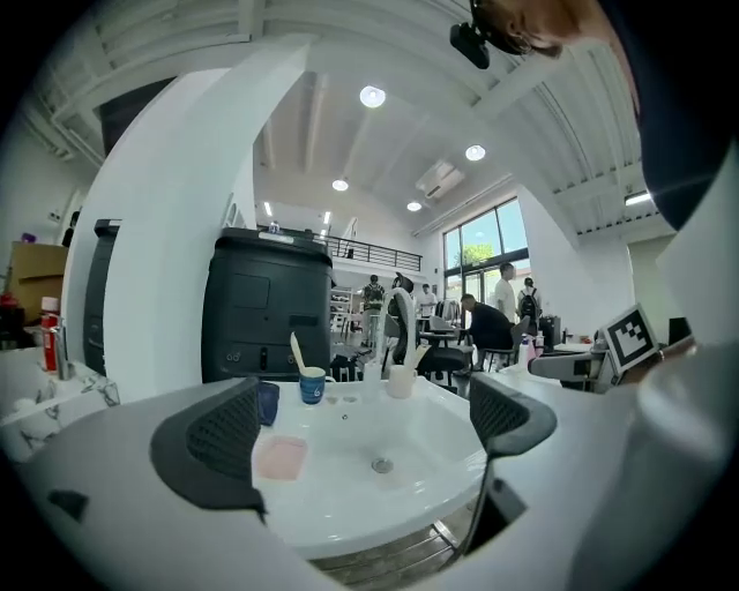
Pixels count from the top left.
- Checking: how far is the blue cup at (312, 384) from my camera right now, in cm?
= 42.6
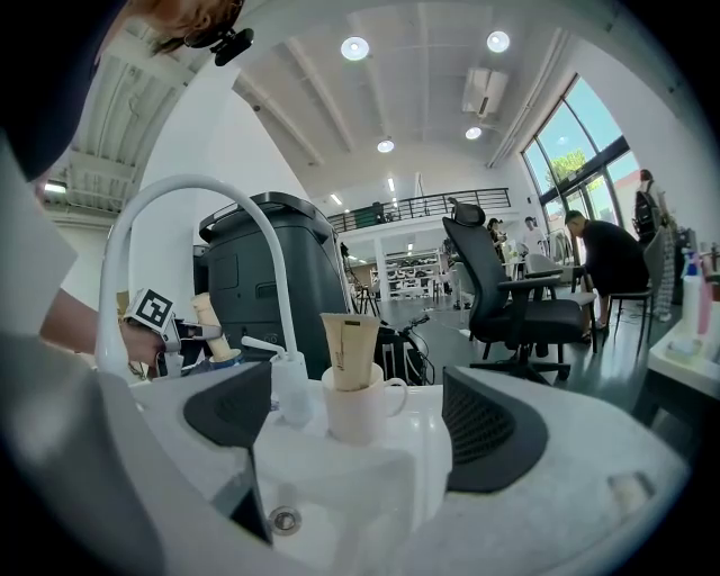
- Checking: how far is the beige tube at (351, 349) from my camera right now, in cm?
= 14.8
